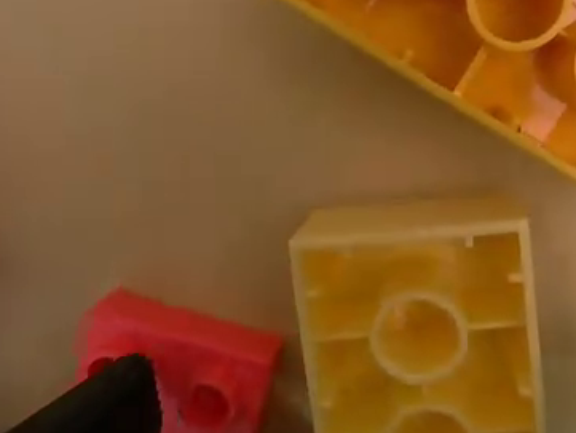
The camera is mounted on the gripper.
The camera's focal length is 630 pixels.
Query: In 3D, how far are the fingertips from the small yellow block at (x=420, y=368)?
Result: The small yellow block at (x=420, y=368) lies roughly 1.5 centimeters from the fingertips.
